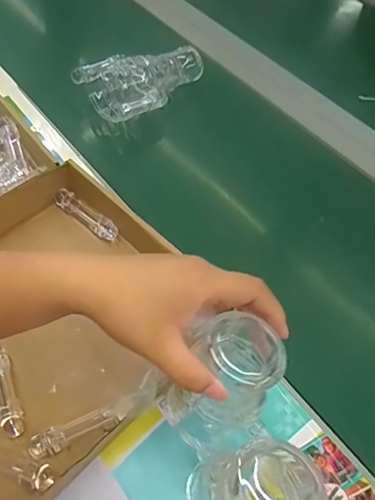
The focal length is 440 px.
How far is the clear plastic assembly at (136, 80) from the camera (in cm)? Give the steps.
Opposite edges: (88, 97), (202, 61)
Physical size ~ 18.0 cm
Size in pixels = sqrt((202 - 88)**2 + (97 - 61)**2) = 120 px
Depth = focal length * physical size / size in pixels = 440 * 18.0 / 120 = 66.0 cm
